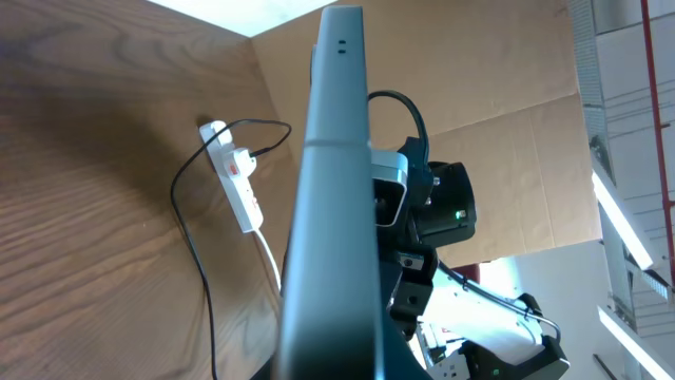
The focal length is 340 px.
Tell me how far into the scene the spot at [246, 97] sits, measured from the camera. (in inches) ~32 in
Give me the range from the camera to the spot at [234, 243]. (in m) ~0.60 m
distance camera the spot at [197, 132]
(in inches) ~23 in
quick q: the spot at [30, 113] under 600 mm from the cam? Yes
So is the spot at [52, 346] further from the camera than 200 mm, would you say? Yes
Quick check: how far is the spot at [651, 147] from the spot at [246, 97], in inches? ~138 in
